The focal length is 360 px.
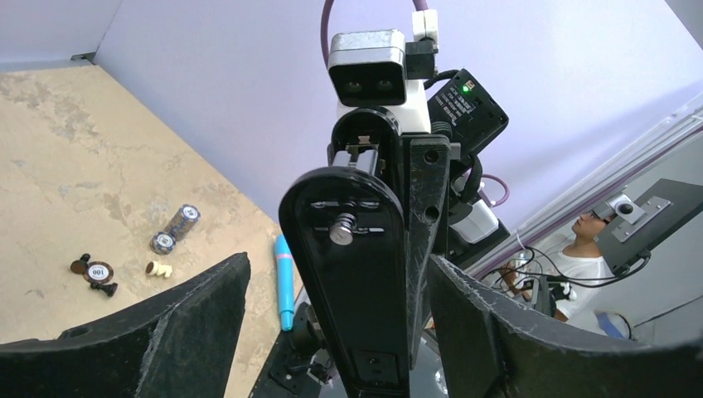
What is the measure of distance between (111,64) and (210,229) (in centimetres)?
49.9

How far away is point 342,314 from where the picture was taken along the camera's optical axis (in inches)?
5.47

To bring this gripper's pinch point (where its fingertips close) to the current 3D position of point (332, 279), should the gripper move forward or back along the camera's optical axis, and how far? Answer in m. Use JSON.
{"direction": "back", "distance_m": 0.023}

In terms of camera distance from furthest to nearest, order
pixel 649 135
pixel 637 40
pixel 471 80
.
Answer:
pixel 649 135, pixel 637 40, pixel 471 80

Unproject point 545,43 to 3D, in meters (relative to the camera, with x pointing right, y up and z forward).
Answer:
(0.380, 0.319, 0.710)

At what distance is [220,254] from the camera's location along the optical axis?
0.735m

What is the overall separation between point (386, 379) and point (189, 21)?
87.6 centimetres

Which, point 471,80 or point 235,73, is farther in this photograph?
point 235,73

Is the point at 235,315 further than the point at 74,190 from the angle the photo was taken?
No

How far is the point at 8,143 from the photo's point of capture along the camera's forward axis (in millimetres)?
571

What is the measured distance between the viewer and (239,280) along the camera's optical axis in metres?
0.132

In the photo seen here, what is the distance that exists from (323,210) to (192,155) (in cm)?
86.3

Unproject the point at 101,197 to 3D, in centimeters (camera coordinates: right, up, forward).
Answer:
(-45.4, 0.8, 62.5)

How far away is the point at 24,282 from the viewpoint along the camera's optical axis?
18.51 inches

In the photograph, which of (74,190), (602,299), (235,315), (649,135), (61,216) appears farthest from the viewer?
(602,299)

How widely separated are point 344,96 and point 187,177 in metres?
0.703

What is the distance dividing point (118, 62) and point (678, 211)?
1239 mm

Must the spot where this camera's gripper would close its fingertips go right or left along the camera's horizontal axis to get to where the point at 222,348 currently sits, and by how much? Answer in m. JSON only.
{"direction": "left", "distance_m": 0.036}

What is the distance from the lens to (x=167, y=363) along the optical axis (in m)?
0.080

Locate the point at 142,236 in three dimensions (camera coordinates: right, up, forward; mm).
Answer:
(-386, -62, 635)

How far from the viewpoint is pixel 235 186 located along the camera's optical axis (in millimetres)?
924

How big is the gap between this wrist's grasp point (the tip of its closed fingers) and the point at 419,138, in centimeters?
9.8

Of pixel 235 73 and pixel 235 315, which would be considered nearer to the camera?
pixel 235 315

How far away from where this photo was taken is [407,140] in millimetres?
211

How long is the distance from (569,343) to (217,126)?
0.920m

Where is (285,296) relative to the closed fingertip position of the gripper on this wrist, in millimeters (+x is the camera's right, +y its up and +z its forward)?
(-145, -177, 612)

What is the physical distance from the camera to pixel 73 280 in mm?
511
